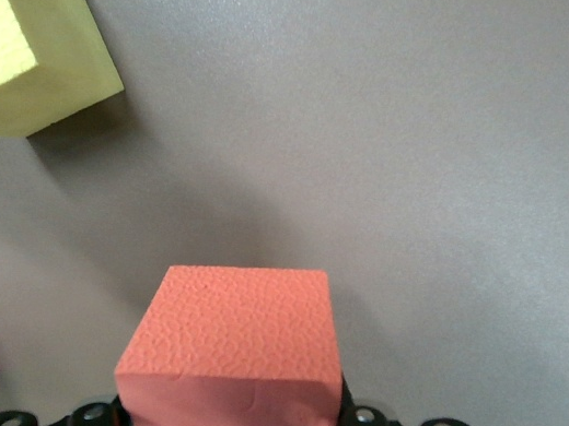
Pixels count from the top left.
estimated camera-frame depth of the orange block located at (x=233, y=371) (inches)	4.1
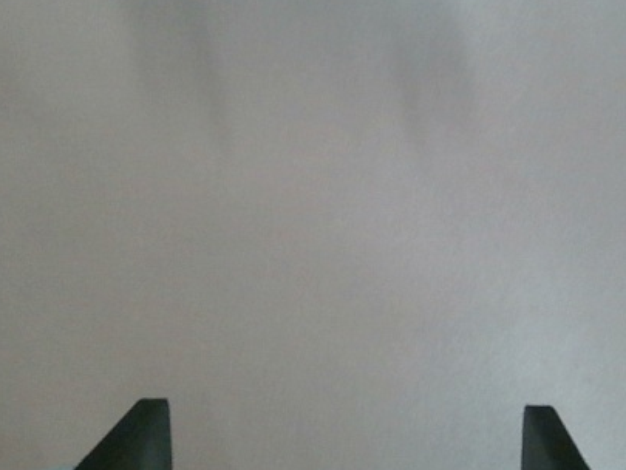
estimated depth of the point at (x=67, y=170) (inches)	13.4
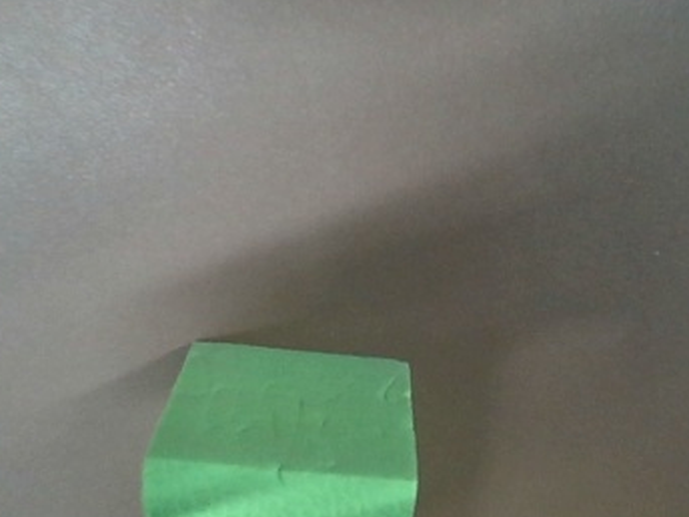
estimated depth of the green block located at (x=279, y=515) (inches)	6.5
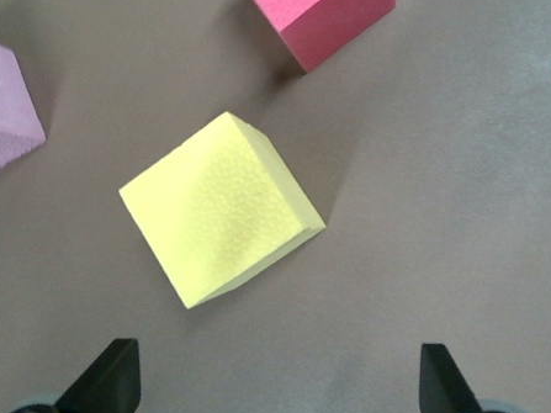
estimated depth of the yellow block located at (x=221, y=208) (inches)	7.8
